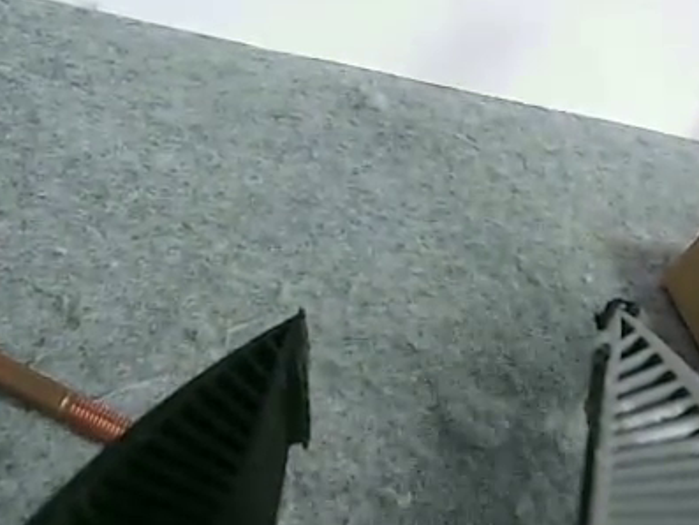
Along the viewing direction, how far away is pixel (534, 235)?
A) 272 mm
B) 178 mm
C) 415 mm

C)

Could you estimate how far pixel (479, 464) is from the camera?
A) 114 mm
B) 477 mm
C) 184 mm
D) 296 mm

D)

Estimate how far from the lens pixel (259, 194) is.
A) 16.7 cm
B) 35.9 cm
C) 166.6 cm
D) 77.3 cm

B)

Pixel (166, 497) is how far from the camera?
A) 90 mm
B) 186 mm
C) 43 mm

A)

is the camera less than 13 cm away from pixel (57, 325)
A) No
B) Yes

A)

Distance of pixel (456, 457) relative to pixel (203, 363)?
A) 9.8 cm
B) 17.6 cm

A)

